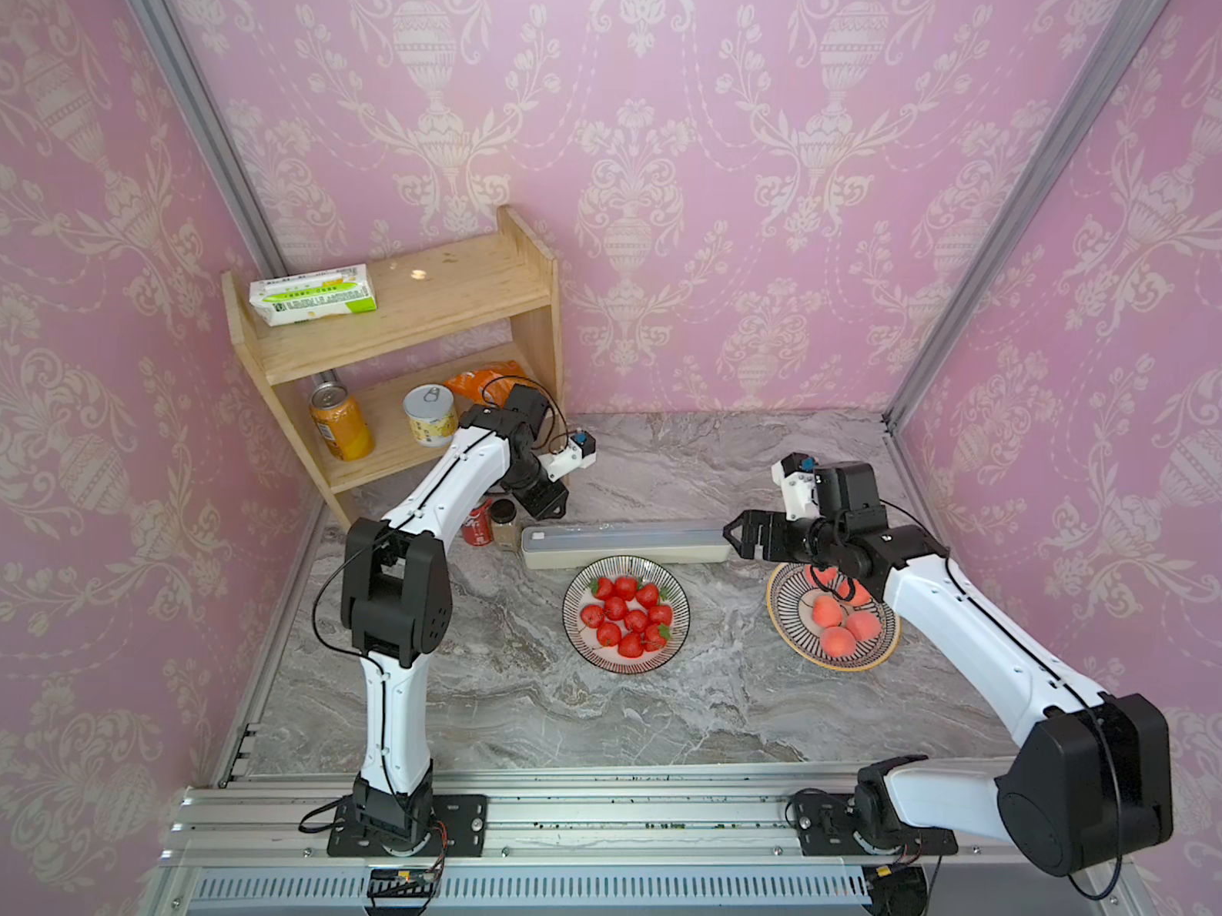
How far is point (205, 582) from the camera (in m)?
0.828
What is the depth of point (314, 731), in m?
0.838
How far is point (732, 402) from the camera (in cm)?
124.5
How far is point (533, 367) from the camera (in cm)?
99.8
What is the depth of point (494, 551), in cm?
102.2
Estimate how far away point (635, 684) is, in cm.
87.4
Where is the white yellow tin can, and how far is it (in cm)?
(430, 409), 86.4 cm
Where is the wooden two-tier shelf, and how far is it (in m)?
(376, 371), 1.170 m
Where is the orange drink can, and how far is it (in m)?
(339, 419), 0.801 m
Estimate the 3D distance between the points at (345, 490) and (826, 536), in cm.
67.4
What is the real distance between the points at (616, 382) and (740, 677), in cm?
62.2
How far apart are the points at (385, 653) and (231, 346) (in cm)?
38.5
